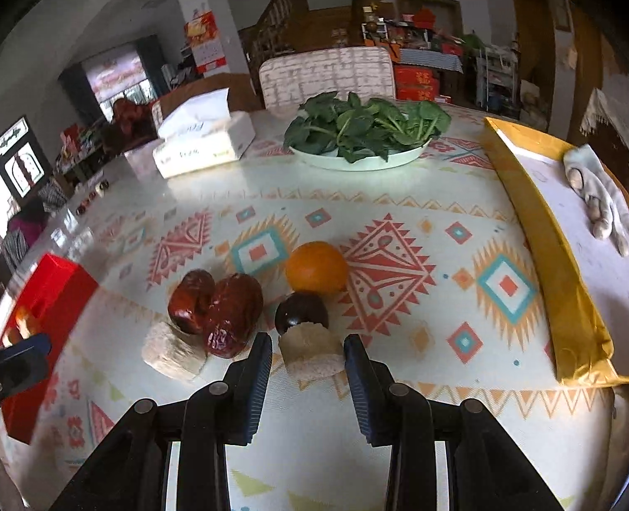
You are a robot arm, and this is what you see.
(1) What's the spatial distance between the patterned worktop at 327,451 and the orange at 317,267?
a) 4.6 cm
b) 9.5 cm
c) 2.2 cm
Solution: b
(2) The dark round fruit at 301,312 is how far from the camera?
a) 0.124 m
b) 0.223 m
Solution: a
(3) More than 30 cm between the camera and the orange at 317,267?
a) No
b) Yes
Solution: a
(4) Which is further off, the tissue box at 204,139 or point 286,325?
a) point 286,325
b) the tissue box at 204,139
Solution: b
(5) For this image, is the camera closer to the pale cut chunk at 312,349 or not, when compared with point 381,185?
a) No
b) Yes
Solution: b
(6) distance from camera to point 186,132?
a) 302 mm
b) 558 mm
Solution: a
